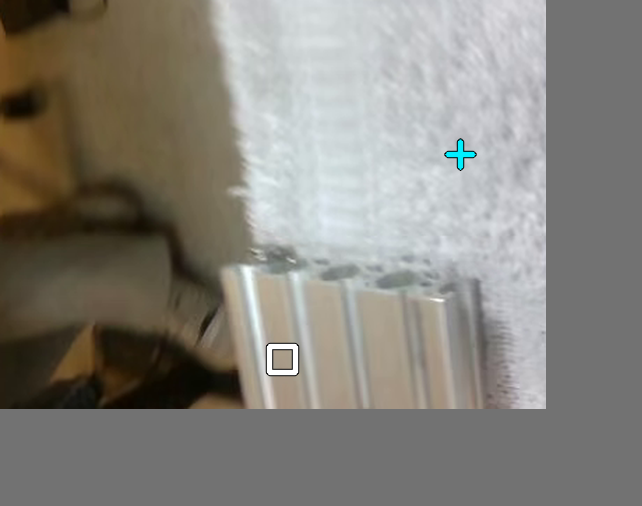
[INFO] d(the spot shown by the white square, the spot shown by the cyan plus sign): 9 centimeters
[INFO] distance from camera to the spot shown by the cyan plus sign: 20 centimeters
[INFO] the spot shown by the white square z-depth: 25 centimeters
